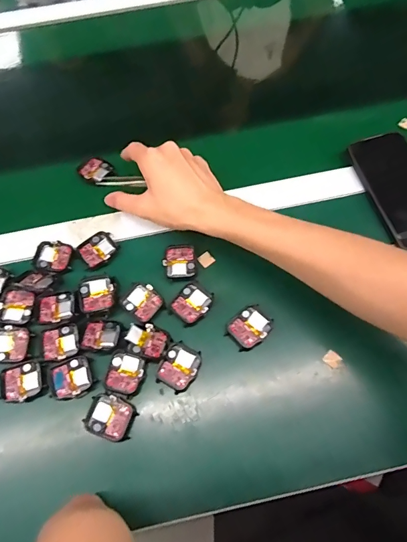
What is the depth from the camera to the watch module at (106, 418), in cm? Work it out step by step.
Edge pixels: (89, 407), (131, 426)
Actual size parallel to the image plane ≈ 4.6 cm
Apparent size = sqrt((131 - 89)^2 + (426 - 407)^2) = 46 px
Focal length ≈ 380 px
Distance = focal length * actual size / apparent size = 380 * 4.6 / 46 = 38.0 cm
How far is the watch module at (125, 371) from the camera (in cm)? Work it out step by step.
Edge pixels: (132, 354), (119, 394)
Actual size parallel to the image plane ≈ 4.3 cm
Apparent size = sqrt((132 - 119)^2 + (394 - 354)^2) = 42 px
Distance = focal length * actual size / apparent size = 380 * 4.3 / 42 = 38.9 cm
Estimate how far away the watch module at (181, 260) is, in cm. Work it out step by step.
Edge pixels: (162, 262), (196, 262)
Actual size parallel to the image plane ≈ 4.0 cm
Apparent size = 196 - 162 = 34 px
Distance = focal length * actual size / apparent size = 380 * 4.0 / 34 = 44.7 cm
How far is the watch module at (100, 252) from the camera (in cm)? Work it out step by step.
Edge pixels: (83, 260), (114, 240)
Actual size parallel to the image plane ≈ 4.4 cm
Apparent size = sqrt((114 - 83)^2 + (260 - 240)^2) = 37 px
Distance = focal length * actual size / apparent size = 380 * 4.4 / 37 = 45.2 cm
